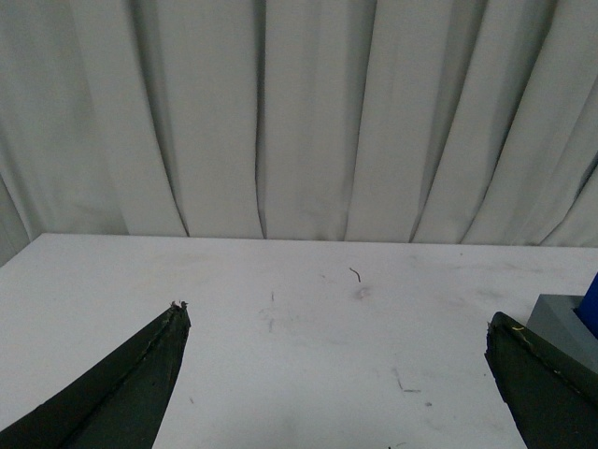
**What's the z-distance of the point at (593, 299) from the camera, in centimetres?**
about 36.1 cm

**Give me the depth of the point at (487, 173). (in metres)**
about 0.535 m

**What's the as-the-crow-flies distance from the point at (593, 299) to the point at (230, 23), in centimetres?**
about 47.7 cm

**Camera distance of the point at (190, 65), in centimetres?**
about 44.7 cm

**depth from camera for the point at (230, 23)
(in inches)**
about 16.5 in

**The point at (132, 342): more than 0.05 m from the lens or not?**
yes

